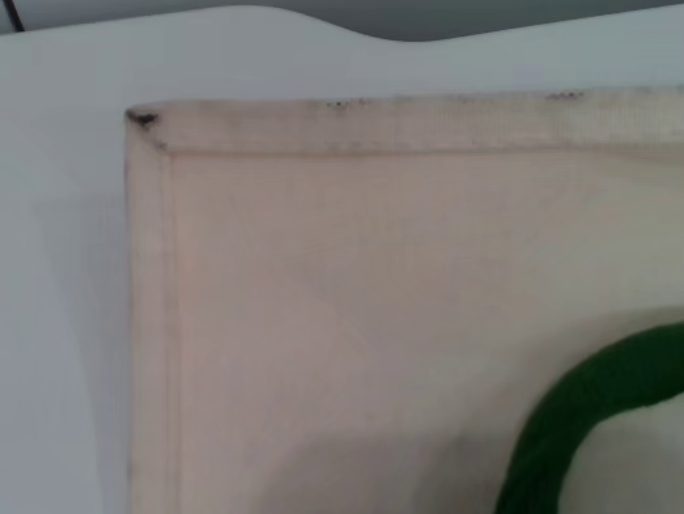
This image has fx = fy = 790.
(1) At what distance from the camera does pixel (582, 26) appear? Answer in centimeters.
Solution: Roughly 28.2 cm.
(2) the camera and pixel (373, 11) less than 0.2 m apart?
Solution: no
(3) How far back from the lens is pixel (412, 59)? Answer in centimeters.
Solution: Maybe 27.2 cm.
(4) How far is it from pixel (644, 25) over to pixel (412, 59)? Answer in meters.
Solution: About 0.085 m, straight-line.
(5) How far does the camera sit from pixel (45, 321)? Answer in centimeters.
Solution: About 23.9 cm from the camera.
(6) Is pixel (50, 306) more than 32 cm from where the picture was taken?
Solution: no
